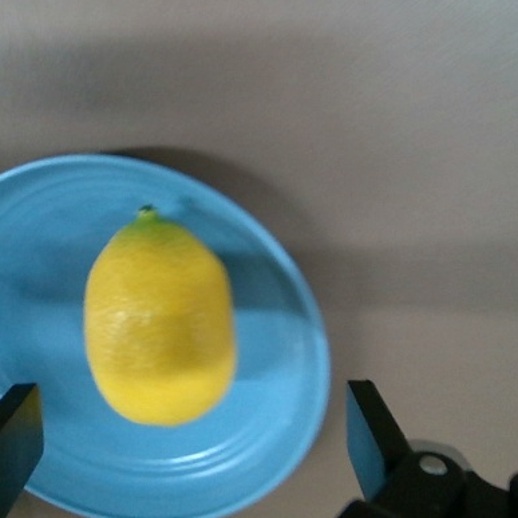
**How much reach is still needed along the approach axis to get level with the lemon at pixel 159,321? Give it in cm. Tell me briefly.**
3.5 cm from the fingertips.

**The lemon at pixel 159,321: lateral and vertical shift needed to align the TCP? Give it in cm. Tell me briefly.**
The offset is 1.5 cm to the left and 0.9 cm up.

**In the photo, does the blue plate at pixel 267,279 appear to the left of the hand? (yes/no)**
No.

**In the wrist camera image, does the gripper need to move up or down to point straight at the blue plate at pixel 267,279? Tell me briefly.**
It's up.

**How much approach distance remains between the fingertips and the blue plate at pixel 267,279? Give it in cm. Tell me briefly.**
7.2 cm along the approach axis.

